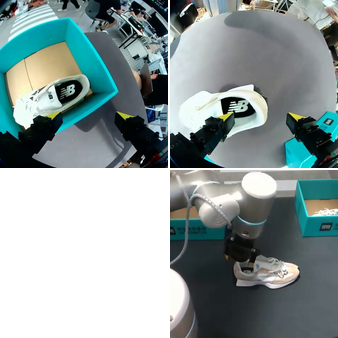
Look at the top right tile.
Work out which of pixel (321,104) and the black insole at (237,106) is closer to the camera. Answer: the black insole at (237,106)
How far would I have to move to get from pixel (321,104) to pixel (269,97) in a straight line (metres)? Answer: 0.321 m
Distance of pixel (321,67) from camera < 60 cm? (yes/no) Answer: yes
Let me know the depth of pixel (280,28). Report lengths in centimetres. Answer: 24.1 cm
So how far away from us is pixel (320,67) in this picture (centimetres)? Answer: 27.2 cm
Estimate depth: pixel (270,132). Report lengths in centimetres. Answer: 22.2 cm
